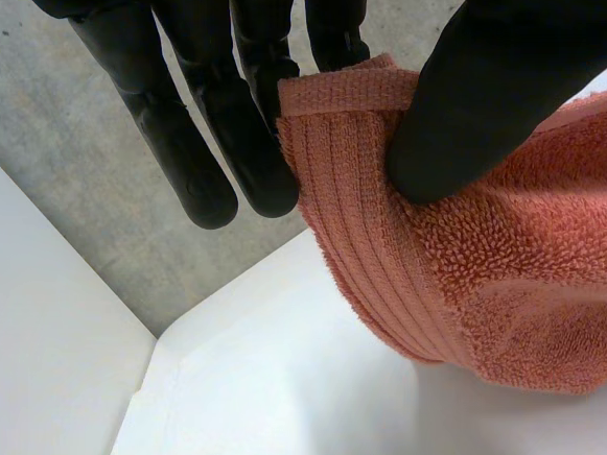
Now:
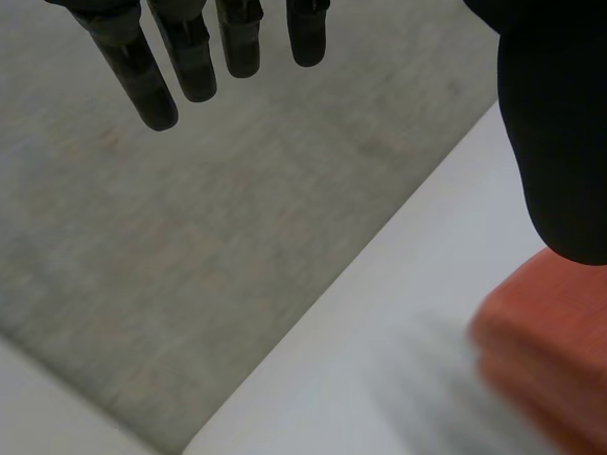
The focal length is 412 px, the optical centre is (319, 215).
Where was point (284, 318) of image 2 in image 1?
[291, 227]
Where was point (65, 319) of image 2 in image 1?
[77, 174]
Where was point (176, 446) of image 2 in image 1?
[158, 322]
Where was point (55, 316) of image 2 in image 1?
[69, 168]
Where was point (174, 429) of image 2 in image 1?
[163, 305]
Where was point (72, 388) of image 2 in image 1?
[73, 242]
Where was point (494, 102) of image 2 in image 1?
hidden
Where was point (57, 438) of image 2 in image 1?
[57, 281]
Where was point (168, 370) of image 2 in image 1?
[169, 249]
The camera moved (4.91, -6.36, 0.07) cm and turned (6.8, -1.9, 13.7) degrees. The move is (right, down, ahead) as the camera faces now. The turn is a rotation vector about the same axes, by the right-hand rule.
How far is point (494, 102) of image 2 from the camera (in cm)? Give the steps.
Same point in image 1: hidden, so can't triangulate
Depth ~ 73.4 cm
